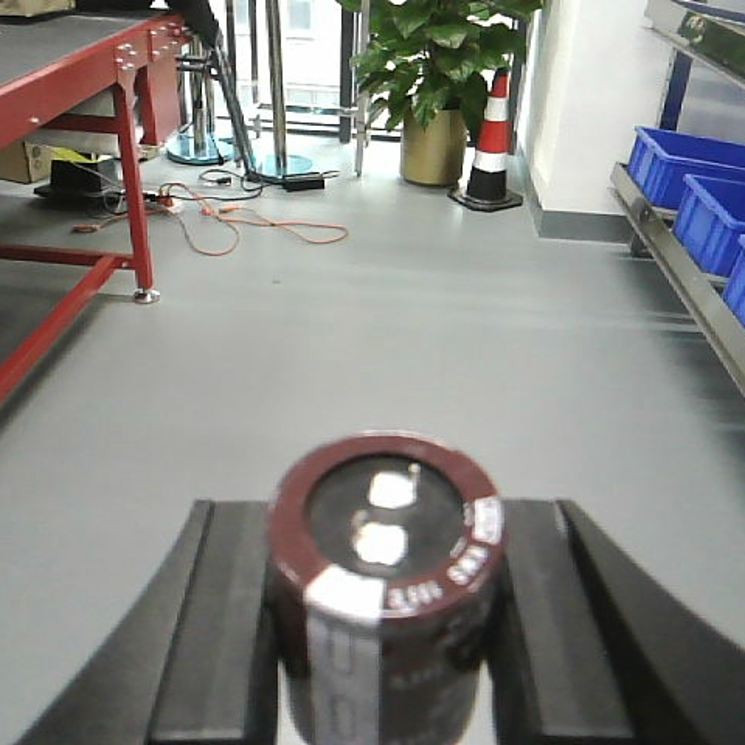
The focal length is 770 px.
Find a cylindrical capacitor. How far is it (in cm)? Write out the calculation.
Pixel: (385, 520)
Edges: (273, 588), (495, 588)
Apparent size = 495 − 273 = 222 px
Actual size ≈ 2.7 cm
Distance = focal length × actual size ÷ apparent size = 770 × 2.7 ÷ 222 = 9.4 cm
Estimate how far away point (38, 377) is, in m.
2.002
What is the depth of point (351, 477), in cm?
10.5
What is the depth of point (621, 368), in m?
2.167
